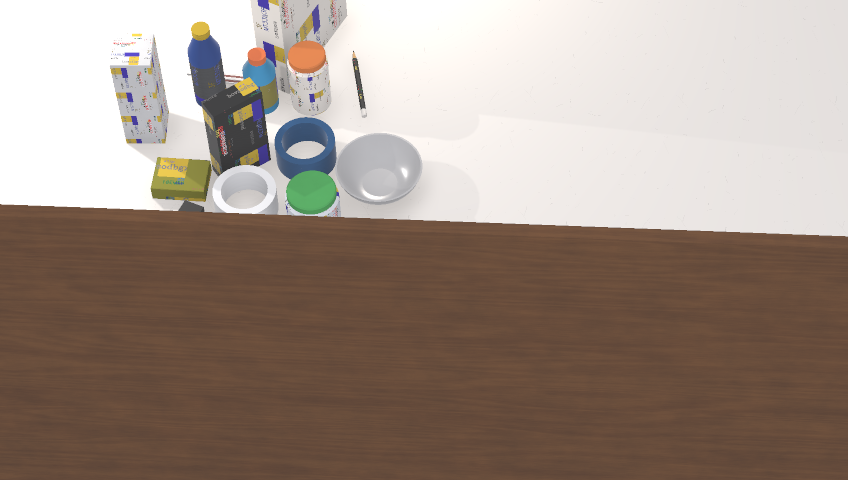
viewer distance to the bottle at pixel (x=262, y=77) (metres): 3.52
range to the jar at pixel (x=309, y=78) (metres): 3.50
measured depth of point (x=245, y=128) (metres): 3.43
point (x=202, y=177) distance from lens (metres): 3.48
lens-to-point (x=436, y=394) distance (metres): 3.18
